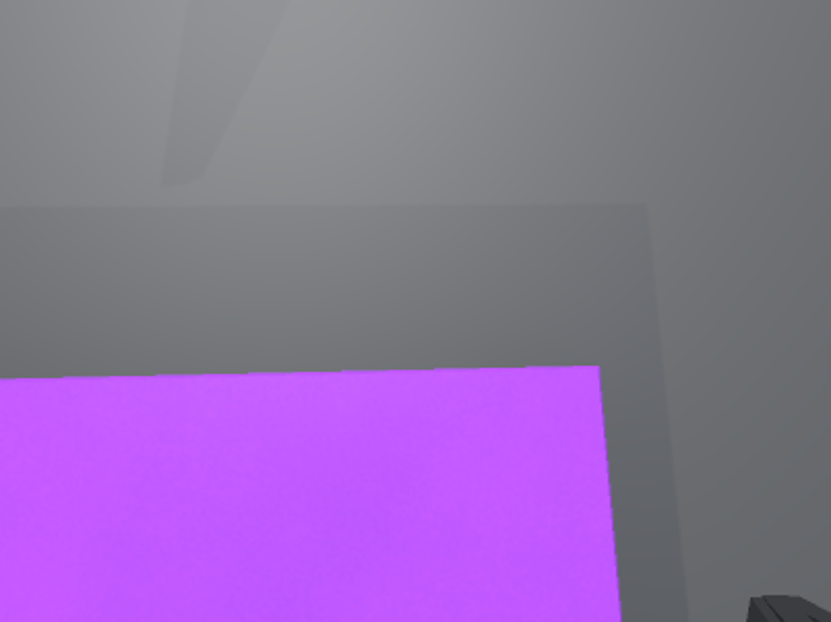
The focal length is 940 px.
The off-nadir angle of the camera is 17 degrees.
